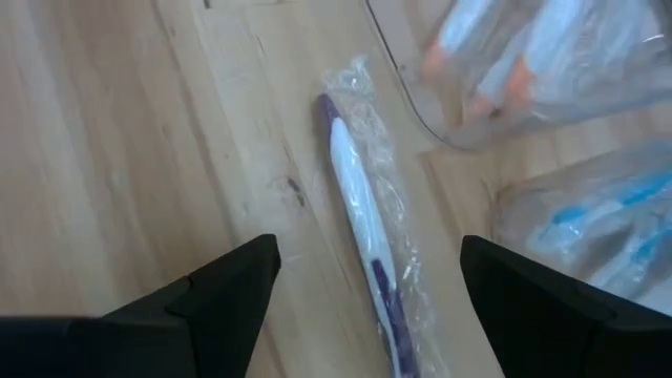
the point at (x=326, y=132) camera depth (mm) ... 112
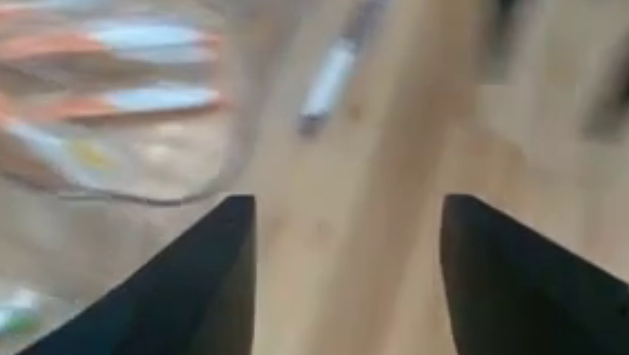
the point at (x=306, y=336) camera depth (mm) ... 349
